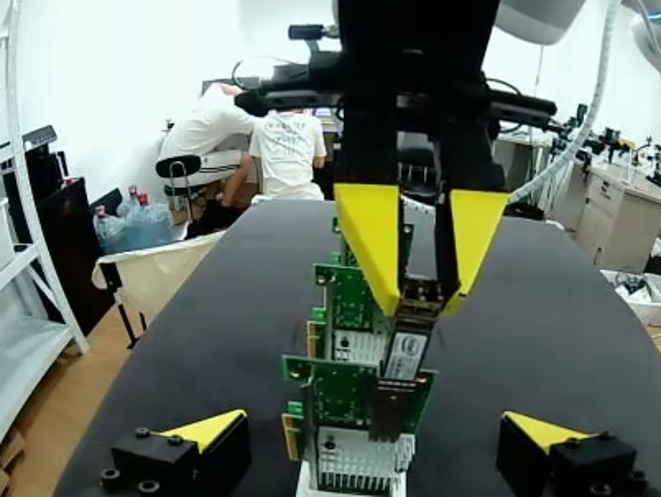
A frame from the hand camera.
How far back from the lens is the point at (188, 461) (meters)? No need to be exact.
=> 0.06 meters
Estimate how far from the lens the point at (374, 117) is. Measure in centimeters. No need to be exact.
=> 13 centimeters
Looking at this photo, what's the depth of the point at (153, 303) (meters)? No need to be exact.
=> 0.89 meters
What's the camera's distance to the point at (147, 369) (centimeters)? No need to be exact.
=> 32 centimeters
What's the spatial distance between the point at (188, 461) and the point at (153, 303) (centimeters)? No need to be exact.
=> 95 centimeters
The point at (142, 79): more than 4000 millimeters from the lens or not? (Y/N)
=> N
